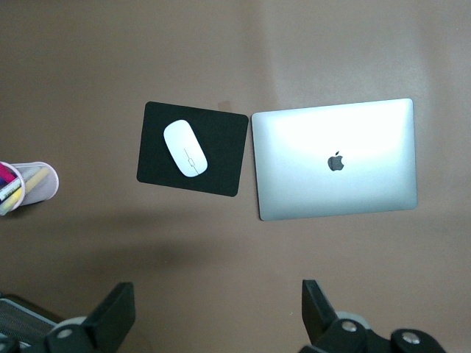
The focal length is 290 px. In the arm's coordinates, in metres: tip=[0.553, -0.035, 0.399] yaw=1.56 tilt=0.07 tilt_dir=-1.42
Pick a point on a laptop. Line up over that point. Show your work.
Laptop: at (335, 158)
Spot straight below the gripper: (246, 190)
Gap right in the image ≈ 0.171 m
Gap up in the image ≈ 0.061 m
Image right, in the arm's axes = (cos(yaw), sin(yaw)) = (cos(1.56), sin(1.56)) = (0.011, 1.000)
Image up, in the arm's axes = (-sin(yaw), cos(yaw)) = (-1.000, 0.011)
Move = gap right × image right + gap up × image up = 0.171 × (0.011, 1.000) + 0.061 × (-1.000, 0.011) = (-0.059, 0.172) m
Target = tip + move = (0.553, -0.035) + (-0.059, 0.172) = (0.494, 0.137) m
Length of the move = √((-0.059)² + 0.172²) = 0.182 m
Lined up before moving (within 0.02 m)? 0.182 ≥ 0.02, so no
